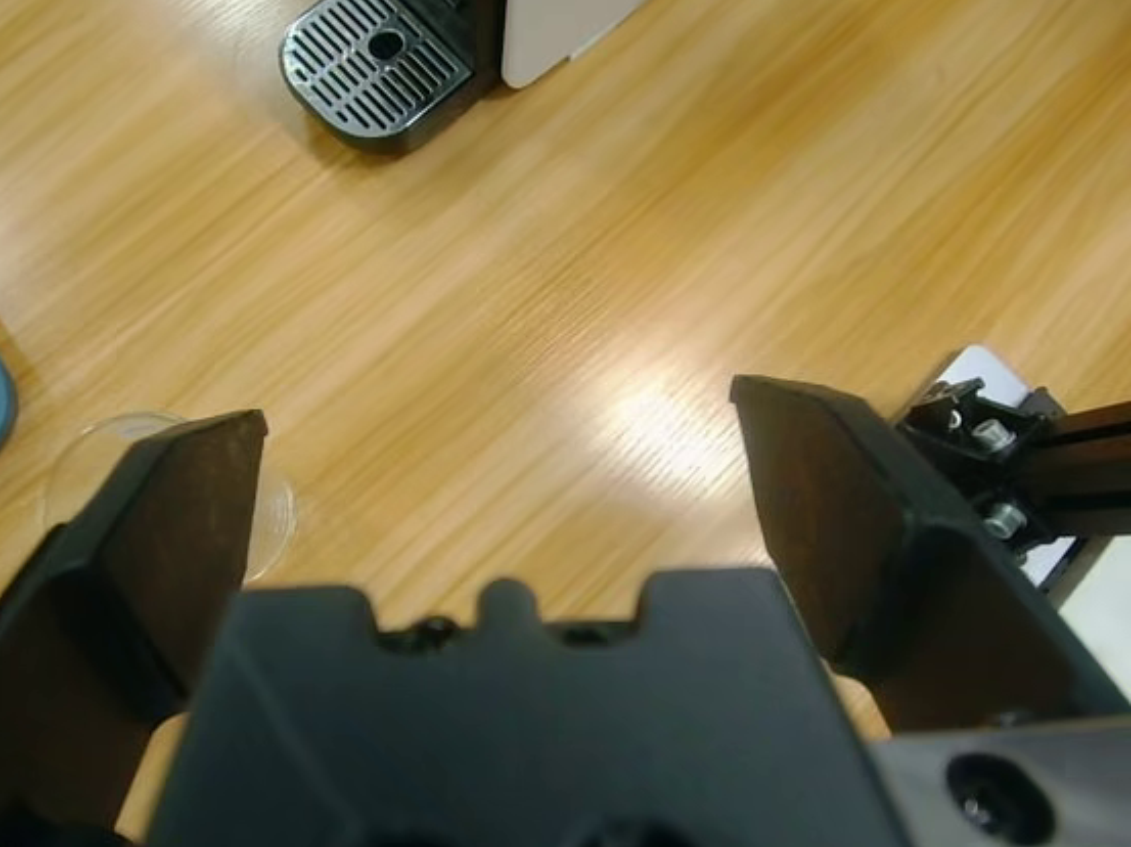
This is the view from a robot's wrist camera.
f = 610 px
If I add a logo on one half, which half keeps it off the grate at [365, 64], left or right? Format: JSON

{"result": "right"}

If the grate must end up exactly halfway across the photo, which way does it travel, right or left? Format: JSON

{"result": "right"}

